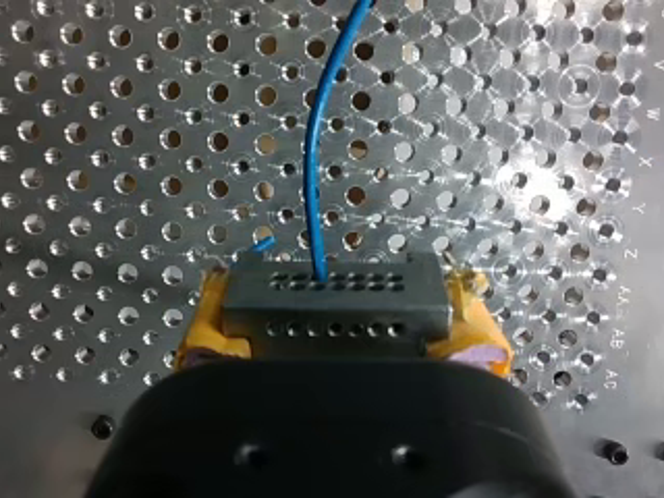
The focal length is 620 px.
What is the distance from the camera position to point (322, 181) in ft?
0.885

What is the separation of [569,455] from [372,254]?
0.137m

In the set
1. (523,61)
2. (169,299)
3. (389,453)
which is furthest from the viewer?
(169,299)

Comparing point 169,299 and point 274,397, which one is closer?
point 274,397

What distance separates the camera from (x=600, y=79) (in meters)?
0.261

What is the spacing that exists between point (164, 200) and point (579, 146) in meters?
0.180

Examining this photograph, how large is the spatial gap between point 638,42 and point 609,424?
0.172 meters

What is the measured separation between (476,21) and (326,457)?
0.225 meters

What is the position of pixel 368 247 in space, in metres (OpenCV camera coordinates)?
(0.016, 0.000, 0.276)

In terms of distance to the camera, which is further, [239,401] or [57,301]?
[57,301]

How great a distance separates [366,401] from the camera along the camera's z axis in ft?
0.265

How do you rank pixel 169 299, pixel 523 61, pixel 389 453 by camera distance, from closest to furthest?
pixel 389 453 → pixel 523 61 → pixel 169 299

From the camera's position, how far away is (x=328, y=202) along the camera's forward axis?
0.272 meters

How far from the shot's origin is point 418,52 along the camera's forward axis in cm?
25.9

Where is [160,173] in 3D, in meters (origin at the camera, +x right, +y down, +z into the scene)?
(-0.074, -0.033, 0.269)

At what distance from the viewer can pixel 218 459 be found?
0.073m

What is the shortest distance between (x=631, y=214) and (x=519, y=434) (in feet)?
0.740

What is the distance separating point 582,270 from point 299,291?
196 mm

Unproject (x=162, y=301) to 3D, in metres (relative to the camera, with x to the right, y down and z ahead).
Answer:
(-0.077, 0.024, 0.282)

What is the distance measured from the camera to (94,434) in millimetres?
295

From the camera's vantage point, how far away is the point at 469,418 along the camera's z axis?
0.078 m

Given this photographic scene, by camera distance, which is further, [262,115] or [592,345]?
[592,345]

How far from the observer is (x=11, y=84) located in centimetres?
26.2
